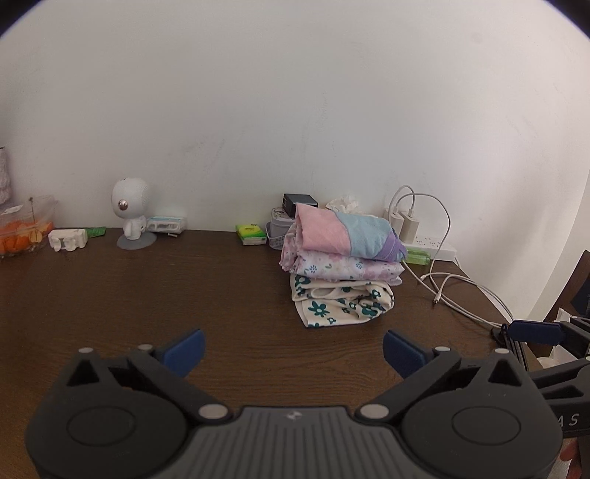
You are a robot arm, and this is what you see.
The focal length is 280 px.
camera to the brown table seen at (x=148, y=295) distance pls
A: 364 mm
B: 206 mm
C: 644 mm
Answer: A
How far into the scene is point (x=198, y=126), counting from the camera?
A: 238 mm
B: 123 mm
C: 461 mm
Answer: C
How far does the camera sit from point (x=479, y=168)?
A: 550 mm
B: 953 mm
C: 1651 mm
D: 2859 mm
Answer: A
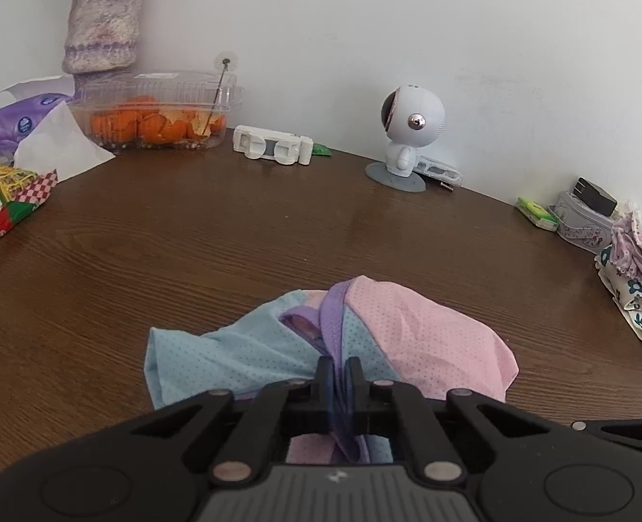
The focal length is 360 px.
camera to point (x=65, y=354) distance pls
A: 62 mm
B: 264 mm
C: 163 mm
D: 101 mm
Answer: C
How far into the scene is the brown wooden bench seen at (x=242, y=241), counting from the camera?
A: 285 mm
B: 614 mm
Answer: A
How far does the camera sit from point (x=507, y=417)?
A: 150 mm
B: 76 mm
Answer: B
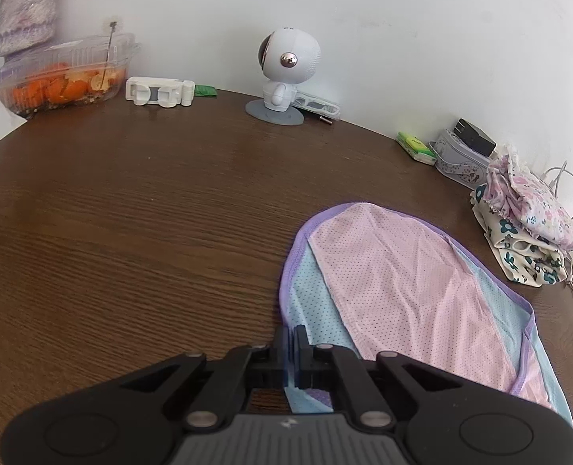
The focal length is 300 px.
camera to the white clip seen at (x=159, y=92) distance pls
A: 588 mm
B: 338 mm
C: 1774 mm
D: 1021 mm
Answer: B
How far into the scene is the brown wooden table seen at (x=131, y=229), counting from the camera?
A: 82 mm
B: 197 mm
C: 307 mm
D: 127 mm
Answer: B
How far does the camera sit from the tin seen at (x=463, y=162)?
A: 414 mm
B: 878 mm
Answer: A
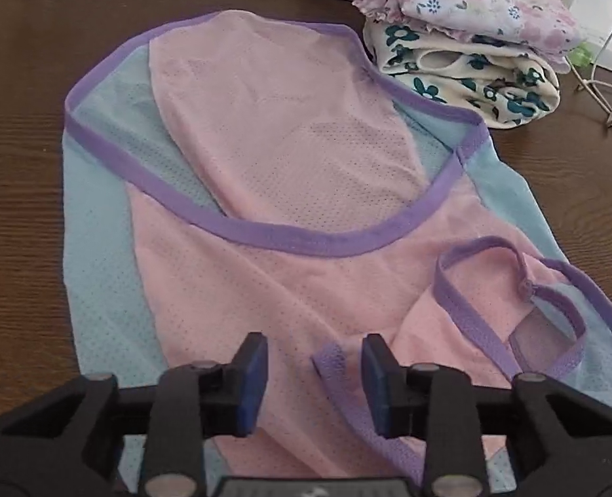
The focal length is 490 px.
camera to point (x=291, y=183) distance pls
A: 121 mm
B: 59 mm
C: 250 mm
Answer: C
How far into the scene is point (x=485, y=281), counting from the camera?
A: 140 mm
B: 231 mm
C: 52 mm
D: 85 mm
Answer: B
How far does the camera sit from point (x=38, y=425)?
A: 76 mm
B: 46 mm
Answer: A
